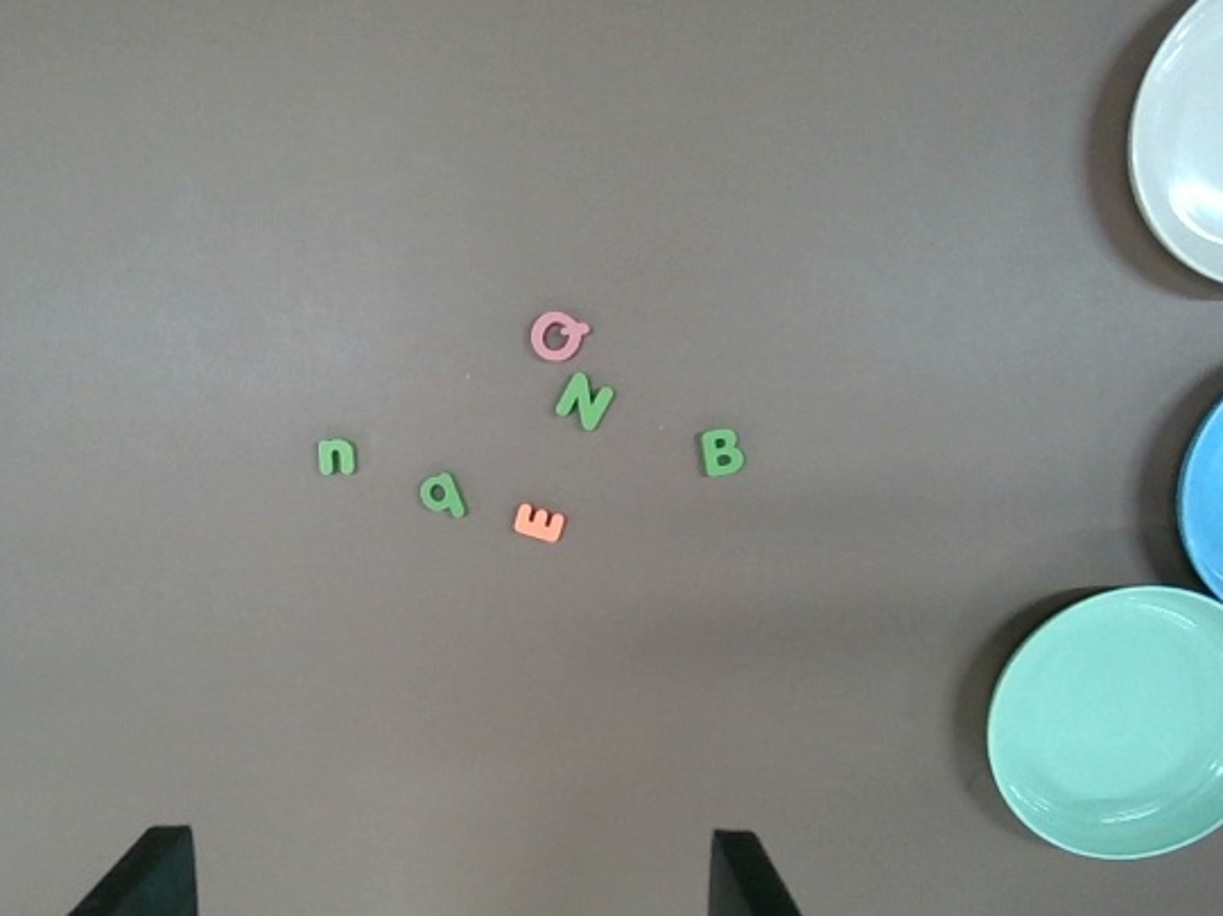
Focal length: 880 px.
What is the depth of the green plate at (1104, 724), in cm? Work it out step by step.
Physical size ≈ 19.3 cm
Opposite edges: (1105, 593), (1105, 858)
Apparent size = 858 − 593 = 265 px
Distance = focal length × physical size / apparent size = 880 × 19.3 / 265 = 64.1 cm
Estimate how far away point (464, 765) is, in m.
0.647
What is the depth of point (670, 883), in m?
0.658
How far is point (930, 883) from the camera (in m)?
0.653
